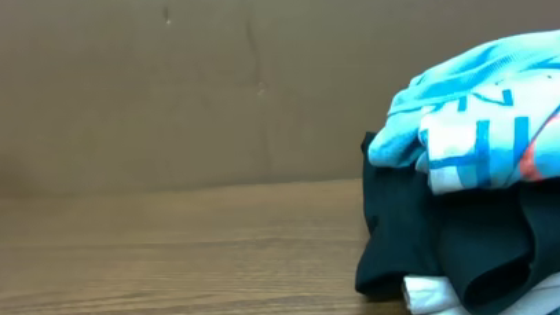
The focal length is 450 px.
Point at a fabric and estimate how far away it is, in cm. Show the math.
Pixel: (501, 238)
Edge pixels: (508, 305), (521, 184)
Size in pixels = sqrt((521 - 508)^2 + (305 - 184)^2) = 122 px
Physical size ≈ 7.7 cm
Distance = focal length * physical size / size in pixels = 450 * 7.7 / 122 = 28.4 cm
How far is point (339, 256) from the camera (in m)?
0.454
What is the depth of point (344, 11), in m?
0.525
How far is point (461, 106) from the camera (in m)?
0.296
